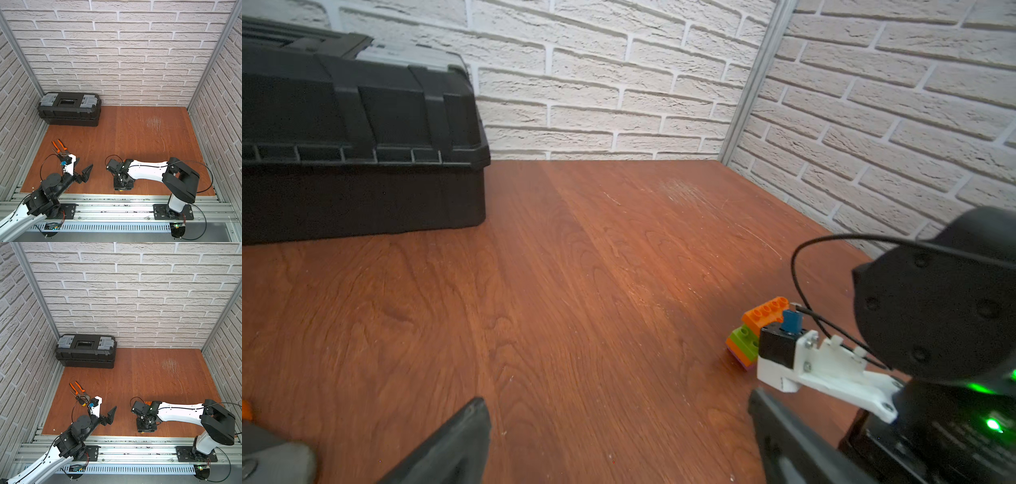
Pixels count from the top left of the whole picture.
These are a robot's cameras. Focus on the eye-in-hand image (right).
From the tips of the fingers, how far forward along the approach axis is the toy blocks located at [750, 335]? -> 16 cm
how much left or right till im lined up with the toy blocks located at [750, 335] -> right by 14 cm
